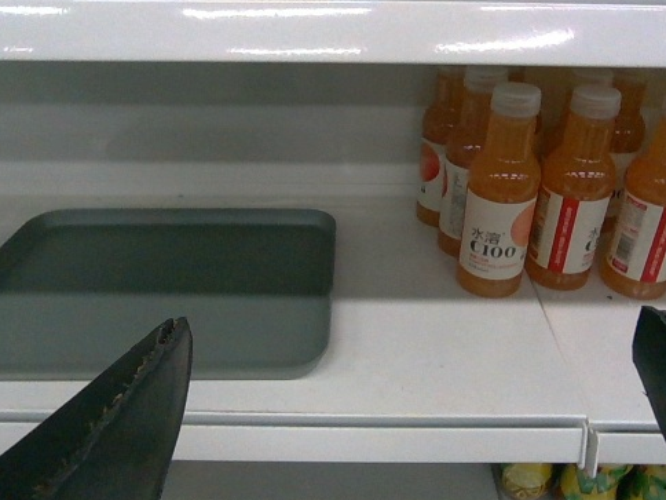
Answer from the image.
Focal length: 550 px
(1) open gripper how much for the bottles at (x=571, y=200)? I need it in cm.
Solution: 6.3 centimeters.
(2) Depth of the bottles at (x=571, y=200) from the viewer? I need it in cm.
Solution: 48.1 centimeters.
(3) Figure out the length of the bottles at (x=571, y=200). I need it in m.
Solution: 0.196 meters.
